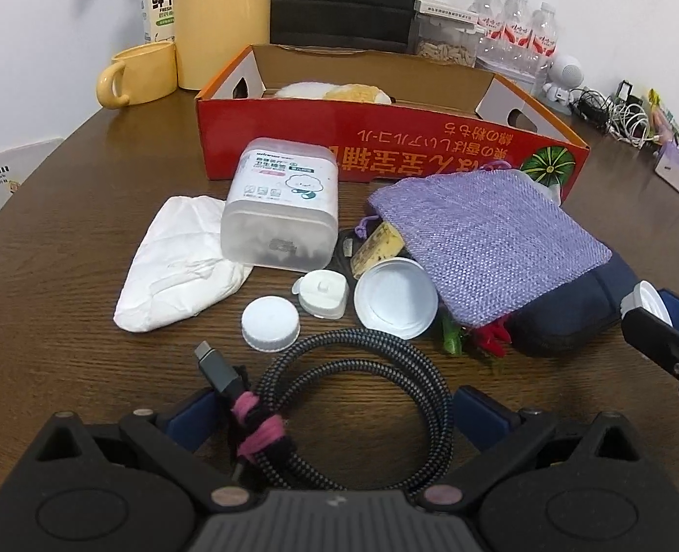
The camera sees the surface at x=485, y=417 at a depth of 10.8 cm.
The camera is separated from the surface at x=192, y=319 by 18.5 cm.
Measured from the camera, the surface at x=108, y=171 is 29.0 cm away.
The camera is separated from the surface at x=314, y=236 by 19.5 cm.
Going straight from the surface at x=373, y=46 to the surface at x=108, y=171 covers 46.0 cm.
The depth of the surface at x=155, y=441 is 7.5 cm.
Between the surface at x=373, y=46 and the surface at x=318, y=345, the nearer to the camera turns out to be the surface at x=318, y=345.
